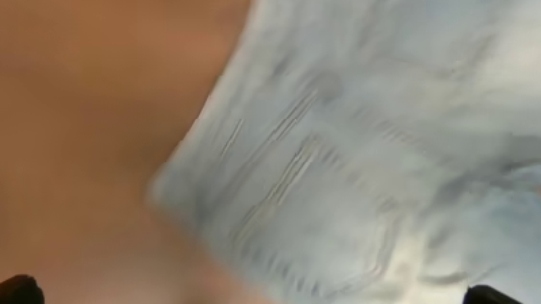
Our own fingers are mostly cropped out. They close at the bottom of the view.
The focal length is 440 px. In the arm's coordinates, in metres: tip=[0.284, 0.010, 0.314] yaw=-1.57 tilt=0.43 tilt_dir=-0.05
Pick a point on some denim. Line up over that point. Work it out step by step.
Denim: pixel (452, 77)
Going straight down, the gripper lands at: (245, 173)
Offset right in the picture: about 0.197 m
Offset up in the picture: about 0.093 m
Picture right, in the arm's axes = (cos(yaw), sin(yaw)) = (cos(-1.57), sin(-1.57)) = (0.001, -1.000)
Picture up, in the arm's axes = (-sin(yaw), cos(yaw)) = (1.000, 0.001)
Move = offset right * picture right + offset up * picture up = 0.197 * (0.001, -1.000) + 0.093 * (1.000, 0.001) = (0.093, -0.197) m
Goal = tip + move = (0.284, 0.010) + (0.093, -0.197) = (0.377, -0.187) m
Length of the move = sqrt(0.093^2 + (-0.197)^2) = 0.218 m
Lined up to begin with (within 0.02 m)? 0.218 >= 0.02, so no
